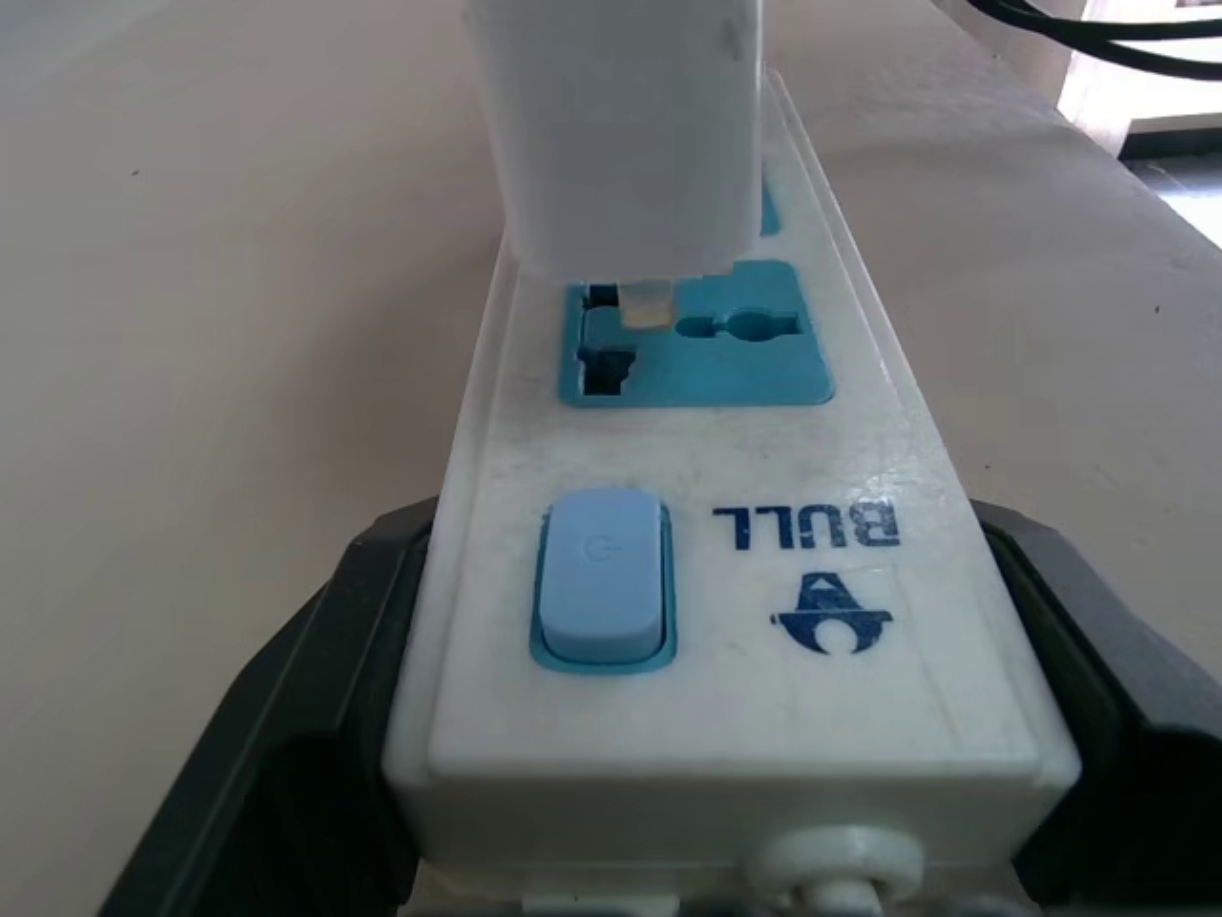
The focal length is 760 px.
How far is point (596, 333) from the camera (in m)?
0.096
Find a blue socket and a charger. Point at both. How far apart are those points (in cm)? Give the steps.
Blue socket: at (697, 344), depth ≈ 9.4 cm
Charger: at (621, 134), depth ≈ 6.5 cm
Gap across the image ≈ 1.7 cm
Depth gap = 9.4 - 6.5 = 2.9 cm
Distance = √(gap across the image² + depth gap²) = √(1.7² + 2.9²) = 3.4 cm
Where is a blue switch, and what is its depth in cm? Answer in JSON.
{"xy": [606, 579], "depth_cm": 6.6}
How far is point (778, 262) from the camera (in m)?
0.108
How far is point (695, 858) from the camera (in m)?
0.064
